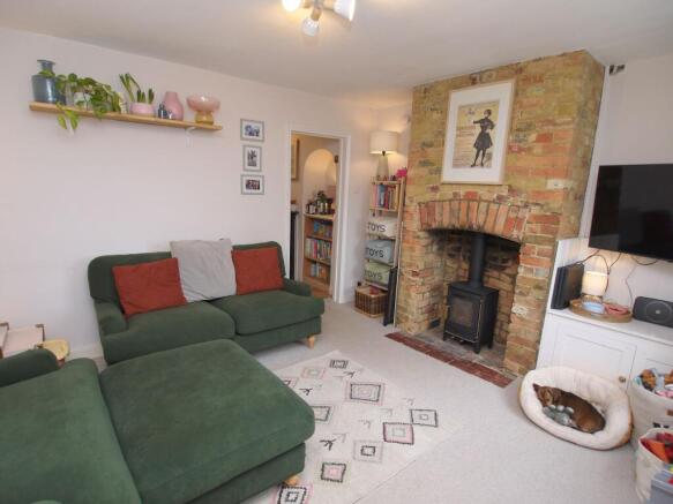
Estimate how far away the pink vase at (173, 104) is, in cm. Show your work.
Endpoints: (166, 91), (181, 120)
True size ≈ 24.4 cm
Size in the image = √((181 - 166)² + (120 - 91)²) = 33 px
Focal length ≈ 350 px
Distance = focal length · true size / size in the image = 350 · 24.4 / 33 = 258.8 cm
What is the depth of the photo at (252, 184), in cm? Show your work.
Endpoints: (240, 184), (264, 184)
True size ≈ 21.8 cm
Size in the image = 264 - 240 = 24 px
Distance = focal length · true size / size in the image = 350 · 21.8 / 24 = 317.9 cm
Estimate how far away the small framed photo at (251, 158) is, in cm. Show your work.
Endpoints: (252, 144), (252, 172)
True size ≈ 24.8 cm
Size in the image = 172 - 144 = 28 px
Distance = focal length · true size / size in the image = 350 · 24.8 / 28 = 310.0 cm
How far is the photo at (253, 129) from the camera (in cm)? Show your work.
Endpoints: (240, 130), (264, 130)
True size ≈ 21.8 cm
Size in the image = 264 - 240 = 24 px
Distance = focal length · true size / size in the image = 350 · 21.8 / 24 = 317.9 cm
